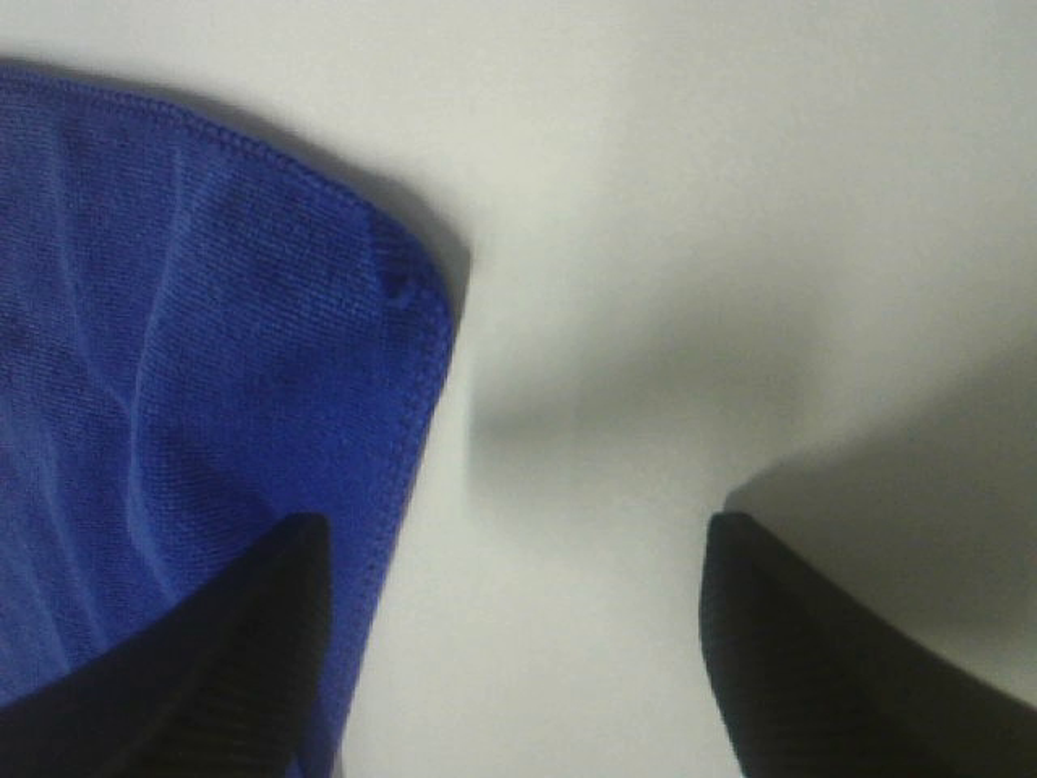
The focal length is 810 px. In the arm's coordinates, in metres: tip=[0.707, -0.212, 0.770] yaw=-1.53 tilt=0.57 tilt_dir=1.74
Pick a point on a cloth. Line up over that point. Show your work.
Cloth: pixel (224, 333)
Going straight down, the gripper lands at: (609, 475)
Gap right in the image ≈ -0.079 m
Gap up in the image ≈ 0.014 m
Image right, in the arm's axes = (cos(yaw), sin(yaw)) = (cos(-1.53), sin(-1.53)) = (0.041, -0.999)
Image up, in the arm's axes = (-sin(yaw), cos(yaw)) = (0.999, 0.041)
Move = gap right * image right + gap up * image up = -0.079 * (0.041, -0.999) + 0.014 * (0.999, 0.041) = (0.011, 0.079) m
Goal = tip + move = (0.707, -0.212) + (0.011, 0.079) = (0.718, -0.133) m
Length of the move = sqrt(0.011^2 + 0.079^2) = 0.080 m
Already lined up (within 0.02 m)? 0.080 >= 0.02, so no
